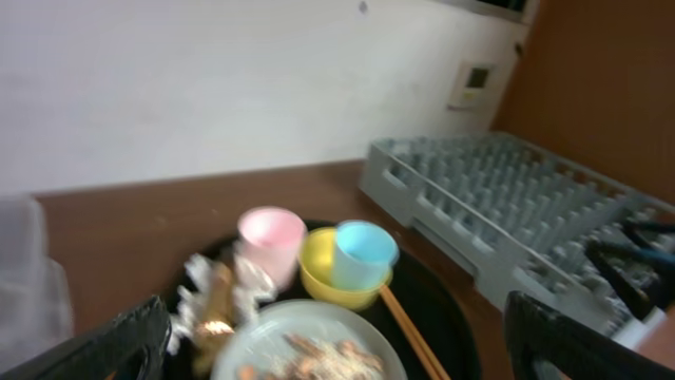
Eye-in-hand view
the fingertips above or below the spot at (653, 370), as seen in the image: above
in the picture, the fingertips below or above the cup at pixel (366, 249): below
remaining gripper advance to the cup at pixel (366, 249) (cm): 29
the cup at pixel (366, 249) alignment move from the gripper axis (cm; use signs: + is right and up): [4, -19]
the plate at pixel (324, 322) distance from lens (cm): 41
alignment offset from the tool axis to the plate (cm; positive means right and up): [-2, -25]
